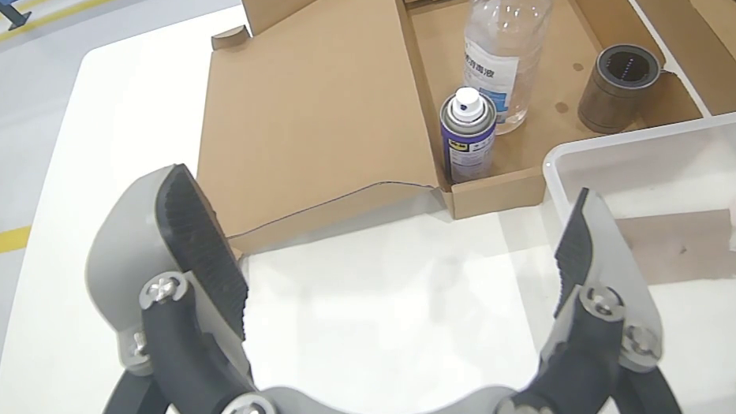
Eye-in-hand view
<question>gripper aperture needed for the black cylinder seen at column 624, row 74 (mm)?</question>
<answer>46</answer>
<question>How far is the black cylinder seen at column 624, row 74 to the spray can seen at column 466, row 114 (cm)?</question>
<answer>17.0</answer>
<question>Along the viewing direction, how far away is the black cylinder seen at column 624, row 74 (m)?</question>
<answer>0.335</answer>
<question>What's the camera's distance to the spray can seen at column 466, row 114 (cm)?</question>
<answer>28.2</answer>
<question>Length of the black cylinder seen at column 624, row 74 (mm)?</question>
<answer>83</answer>
